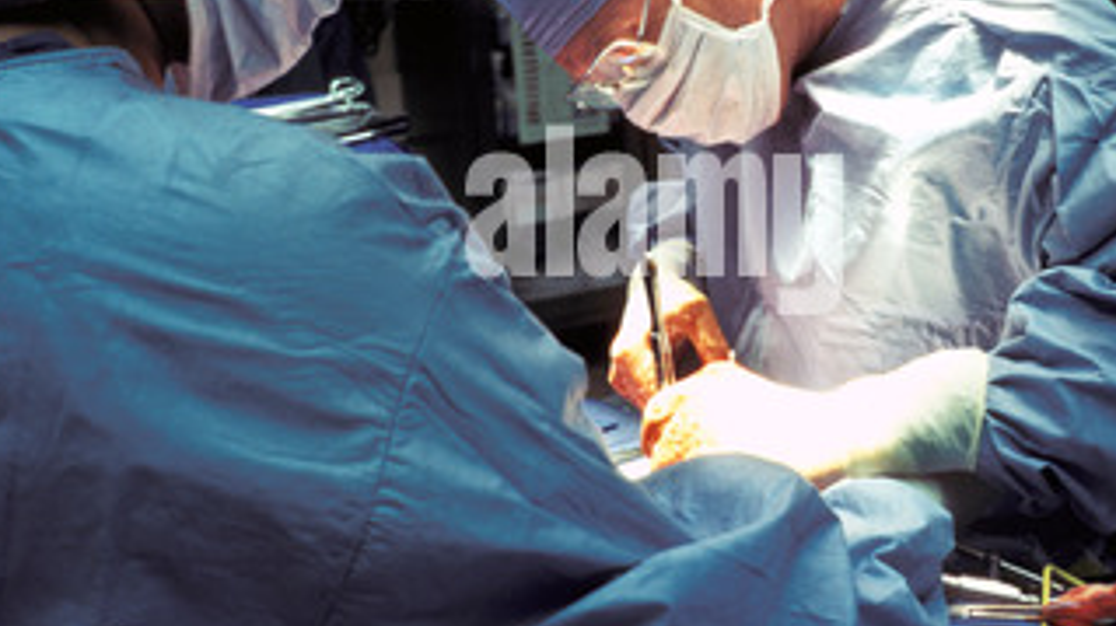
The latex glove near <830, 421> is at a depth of 3.8 ft.
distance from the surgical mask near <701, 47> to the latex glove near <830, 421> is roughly 1.0 ft
